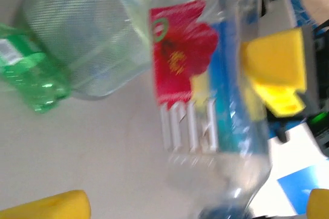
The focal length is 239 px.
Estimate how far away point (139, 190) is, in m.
0.431
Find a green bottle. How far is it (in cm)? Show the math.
Location: (27, 68)
Opposite edges: (9, 83), (42, 52)
Size in the image = sqrt((42 - 9)^2 + (83 - 52)^2) = 45 px
Physical size: about 5.9 cm
Depth = focal length * physical size / size in the image = 239 * 5.9 / 45 = 31.3 cm
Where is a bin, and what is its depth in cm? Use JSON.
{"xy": [91, 29], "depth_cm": 33.9}
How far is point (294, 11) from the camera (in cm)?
65.5
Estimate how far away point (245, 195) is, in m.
0.123
